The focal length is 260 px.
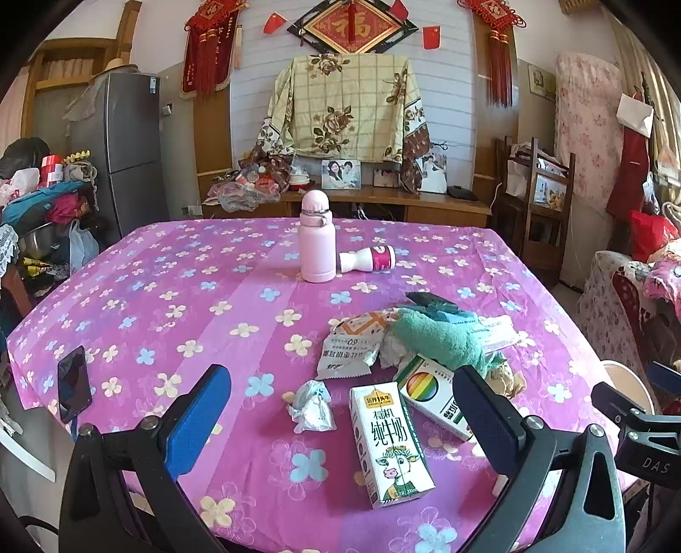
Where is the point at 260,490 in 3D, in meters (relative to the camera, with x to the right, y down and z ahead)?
(-0.072, 0.179, 0.178)

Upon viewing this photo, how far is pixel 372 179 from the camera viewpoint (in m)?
1.652

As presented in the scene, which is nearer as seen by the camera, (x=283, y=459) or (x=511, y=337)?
(x=283, y=459)

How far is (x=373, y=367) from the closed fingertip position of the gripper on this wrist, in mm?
198

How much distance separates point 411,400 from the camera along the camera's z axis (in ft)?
0.796

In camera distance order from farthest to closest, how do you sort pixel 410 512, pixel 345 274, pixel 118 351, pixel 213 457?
pixel 345 274, pixel 118 351, pixel 213 457, pixel 410 512

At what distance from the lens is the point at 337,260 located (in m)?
0.569

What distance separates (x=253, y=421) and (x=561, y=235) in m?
1.827

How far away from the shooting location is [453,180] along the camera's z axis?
5.228ft

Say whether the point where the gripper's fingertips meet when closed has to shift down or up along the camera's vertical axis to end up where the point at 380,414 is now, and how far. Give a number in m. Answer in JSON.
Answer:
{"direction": "down", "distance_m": 0.075}

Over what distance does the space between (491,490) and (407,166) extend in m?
1.547

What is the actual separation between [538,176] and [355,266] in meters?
1.392

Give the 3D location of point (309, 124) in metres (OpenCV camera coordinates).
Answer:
(-0.193, -1.066, 1.411)

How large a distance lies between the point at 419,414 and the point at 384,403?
2.37 inches

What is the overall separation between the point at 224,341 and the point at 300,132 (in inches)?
61.54

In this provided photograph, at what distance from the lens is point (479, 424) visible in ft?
0.252

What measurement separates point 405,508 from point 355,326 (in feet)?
0.742

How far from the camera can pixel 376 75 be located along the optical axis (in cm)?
117.9

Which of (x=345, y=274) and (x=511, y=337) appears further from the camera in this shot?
(x=345, y=274)

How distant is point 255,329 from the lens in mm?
377

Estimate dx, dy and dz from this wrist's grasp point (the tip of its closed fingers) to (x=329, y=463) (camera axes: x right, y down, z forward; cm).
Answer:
(-1.0, 12.5, 7.7)

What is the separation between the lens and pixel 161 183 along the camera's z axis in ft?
4.978

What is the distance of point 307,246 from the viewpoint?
45.7 cm

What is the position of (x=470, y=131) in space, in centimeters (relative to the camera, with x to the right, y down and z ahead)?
(89.5, -110.6, 138.6)

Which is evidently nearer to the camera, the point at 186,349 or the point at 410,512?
the point at 410,512

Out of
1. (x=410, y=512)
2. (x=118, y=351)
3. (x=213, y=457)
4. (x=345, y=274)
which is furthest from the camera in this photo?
(x=345, y=274)

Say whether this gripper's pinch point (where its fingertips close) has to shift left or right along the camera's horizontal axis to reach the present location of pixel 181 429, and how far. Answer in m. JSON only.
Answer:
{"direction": "left", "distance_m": 0.050}
